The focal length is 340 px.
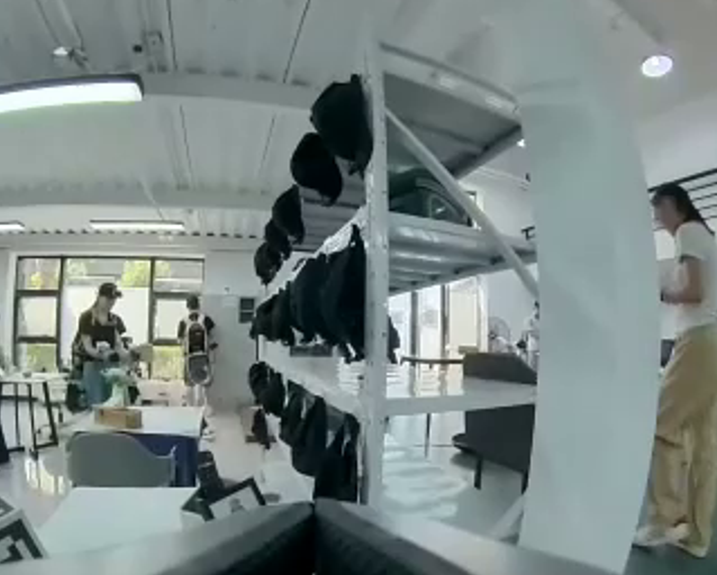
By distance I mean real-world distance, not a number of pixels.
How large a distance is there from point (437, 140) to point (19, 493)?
326.2 centimetres

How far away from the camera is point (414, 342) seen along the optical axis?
5.777 m

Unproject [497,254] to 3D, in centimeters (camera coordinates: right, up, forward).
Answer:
(45.0, 11.1, 108.4)

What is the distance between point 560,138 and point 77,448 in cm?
184.4

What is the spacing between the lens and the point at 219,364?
4.252 metres

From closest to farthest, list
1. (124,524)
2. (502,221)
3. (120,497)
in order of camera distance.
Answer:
1. (124,524)
2. (120,497)
3. (502,221)

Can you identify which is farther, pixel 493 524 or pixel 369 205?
pixel 493 524

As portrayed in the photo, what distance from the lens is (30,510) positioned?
126.3 cm

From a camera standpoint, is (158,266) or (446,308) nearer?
(158,266)

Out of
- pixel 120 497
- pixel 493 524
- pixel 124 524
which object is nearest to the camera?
pixel 124 524

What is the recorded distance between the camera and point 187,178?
3.297 meters

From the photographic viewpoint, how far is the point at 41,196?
285.2 centimetres

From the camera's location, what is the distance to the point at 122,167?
287.7 centimetres

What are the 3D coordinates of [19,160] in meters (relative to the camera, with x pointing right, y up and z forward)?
(-3.179, 1.381, 2.299)

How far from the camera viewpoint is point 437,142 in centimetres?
118.5

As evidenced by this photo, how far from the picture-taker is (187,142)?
8.782 feet

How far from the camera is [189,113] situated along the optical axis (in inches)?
90.75

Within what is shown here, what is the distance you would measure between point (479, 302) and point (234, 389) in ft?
15.191

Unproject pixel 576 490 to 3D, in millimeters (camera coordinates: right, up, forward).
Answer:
(525, -450, 645)

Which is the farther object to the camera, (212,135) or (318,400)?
(212,135)

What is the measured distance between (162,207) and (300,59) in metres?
2.404

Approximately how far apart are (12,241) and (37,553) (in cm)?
542.6

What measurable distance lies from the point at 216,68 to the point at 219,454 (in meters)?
3.008
